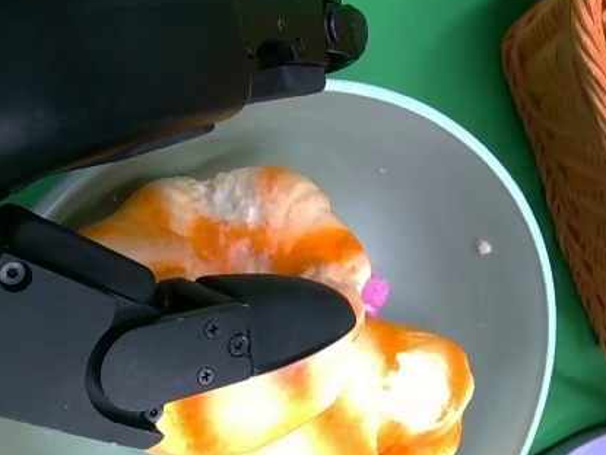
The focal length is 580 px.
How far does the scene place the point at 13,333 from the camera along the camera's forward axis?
0.292ft

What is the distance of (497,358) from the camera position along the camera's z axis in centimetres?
23.8

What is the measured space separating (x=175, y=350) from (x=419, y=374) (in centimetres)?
10.7

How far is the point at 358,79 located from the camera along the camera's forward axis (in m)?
0.27

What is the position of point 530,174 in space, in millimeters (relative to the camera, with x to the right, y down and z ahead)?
(121, -28, 314)

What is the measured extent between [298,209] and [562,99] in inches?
5.79

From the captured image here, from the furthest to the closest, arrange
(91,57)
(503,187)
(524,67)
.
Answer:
1. (524,67)
2. (503,187)
3. (91,57)

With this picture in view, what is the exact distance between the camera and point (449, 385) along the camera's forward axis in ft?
0.65

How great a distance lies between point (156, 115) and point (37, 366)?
1.84 inches

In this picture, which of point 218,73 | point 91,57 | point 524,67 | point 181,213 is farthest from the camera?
point 524,67

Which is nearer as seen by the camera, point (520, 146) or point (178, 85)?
point (178, 85)

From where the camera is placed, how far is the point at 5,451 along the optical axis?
6.77 inches

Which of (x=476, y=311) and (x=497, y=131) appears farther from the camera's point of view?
(x=497, y=131)

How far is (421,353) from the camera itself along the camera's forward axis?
194 millimetres

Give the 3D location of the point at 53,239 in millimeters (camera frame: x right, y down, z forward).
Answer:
(-46, 2, 103)

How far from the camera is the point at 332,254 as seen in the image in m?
0.18

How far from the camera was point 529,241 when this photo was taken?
0.23m

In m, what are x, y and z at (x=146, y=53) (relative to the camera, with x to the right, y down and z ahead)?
(-0.023, -0.025, 0.083)

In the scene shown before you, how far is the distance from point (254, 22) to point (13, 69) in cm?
6.5

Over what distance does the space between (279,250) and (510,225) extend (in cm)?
10.5

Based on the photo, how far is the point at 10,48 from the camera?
6.7cm

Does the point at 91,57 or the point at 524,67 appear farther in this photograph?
the point at 524,67

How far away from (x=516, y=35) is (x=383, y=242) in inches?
4.71
